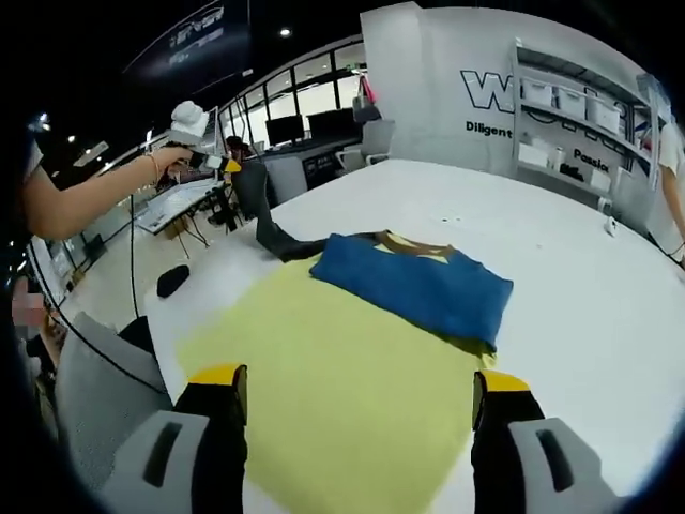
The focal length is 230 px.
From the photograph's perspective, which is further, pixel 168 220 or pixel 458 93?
pixel 458 93

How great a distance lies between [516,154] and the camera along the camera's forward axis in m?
1.358

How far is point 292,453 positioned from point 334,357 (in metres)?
0.120

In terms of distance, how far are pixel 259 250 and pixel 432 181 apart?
604mm

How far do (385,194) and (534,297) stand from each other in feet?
1.609

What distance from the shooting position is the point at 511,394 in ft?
0.228

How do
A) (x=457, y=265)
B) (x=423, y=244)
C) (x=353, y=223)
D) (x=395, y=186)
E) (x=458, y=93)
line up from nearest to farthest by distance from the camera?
(x=457, y=265), (x=423, y=244), (x=353, y=223), (x=395, y=186), (x=458, y=93)

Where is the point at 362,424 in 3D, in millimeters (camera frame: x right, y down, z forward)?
(6, 147, 176)

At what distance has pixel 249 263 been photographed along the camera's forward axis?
16.48 inches

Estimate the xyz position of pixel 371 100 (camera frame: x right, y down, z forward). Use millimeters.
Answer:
(178, -1931, 2058)

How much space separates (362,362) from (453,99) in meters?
2.745

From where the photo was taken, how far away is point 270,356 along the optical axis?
24.6cm

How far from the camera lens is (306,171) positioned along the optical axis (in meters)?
2.058

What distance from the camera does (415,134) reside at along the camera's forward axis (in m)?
2.210

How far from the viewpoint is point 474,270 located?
1.058ft

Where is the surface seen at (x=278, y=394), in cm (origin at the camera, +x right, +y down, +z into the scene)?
(-8.3, 13.6, 20.5)

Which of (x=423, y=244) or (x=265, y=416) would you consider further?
(x=423, y=244)

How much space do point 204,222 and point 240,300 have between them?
3.600 m

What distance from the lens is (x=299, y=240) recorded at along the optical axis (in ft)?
1.538

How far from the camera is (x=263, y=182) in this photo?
411mm

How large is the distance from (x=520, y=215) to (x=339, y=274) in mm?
507

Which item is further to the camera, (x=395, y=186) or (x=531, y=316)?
(x=395, y=186)

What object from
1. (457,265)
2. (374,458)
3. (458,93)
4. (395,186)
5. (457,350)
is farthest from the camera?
(458,93)
